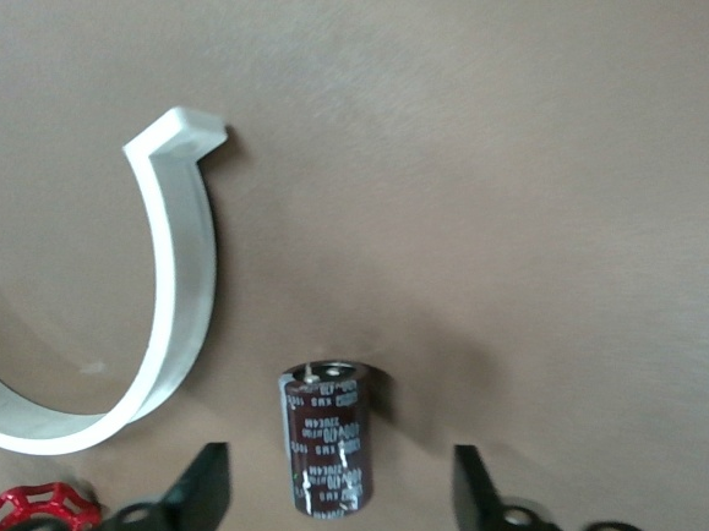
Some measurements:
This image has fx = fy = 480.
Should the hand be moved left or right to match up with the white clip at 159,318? left
